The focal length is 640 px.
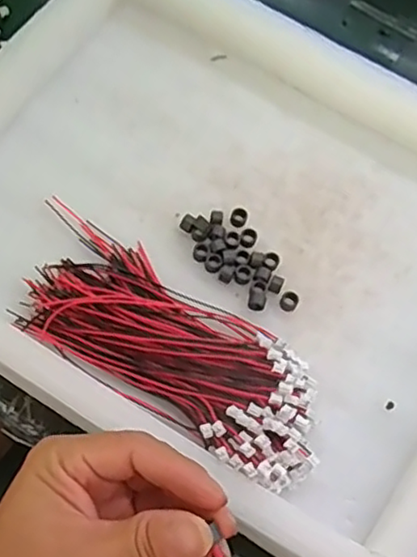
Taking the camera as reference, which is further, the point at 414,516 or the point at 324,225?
the point at 324,225

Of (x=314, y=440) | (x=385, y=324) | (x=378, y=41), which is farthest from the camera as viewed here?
(x=378, y=41)

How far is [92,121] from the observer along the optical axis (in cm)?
43.0

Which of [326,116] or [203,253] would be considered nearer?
[203,253]

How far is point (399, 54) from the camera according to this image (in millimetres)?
506

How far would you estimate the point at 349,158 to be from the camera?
0.43m

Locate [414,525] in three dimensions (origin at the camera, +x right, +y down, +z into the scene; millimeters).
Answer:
(102, 123, 311)

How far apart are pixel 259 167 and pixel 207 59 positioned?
87mm

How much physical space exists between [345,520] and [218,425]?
0.273 ft

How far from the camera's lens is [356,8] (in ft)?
1.70

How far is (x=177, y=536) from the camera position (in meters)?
0.22

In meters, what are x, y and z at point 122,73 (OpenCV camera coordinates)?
(-0.059, -0.131, 0.448)

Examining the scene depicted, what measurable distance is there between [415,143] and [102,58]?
208 millimetres

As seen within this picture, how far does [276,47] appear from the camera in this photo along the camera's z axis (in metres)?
0.46

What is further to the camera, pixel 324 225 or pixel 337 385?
pixel 324 225

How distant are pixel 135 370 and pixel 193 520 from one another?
13.4 centimetres

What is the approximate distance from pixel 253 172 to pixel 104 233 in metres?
0.10

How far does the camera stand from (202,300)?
380 mm

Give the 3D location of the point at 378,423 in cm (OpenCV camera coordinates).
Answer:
(9.4, 8.2, 35.6)

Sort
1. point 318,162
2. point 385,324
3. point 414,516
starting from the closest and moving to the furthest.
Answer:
point 414,516 → point 385,324 → point 318,162

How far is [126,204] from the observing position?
1.335ft

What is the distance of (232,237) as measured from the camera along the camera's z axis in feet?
1.31

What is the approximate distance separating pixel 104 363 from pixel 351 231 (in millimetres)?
176
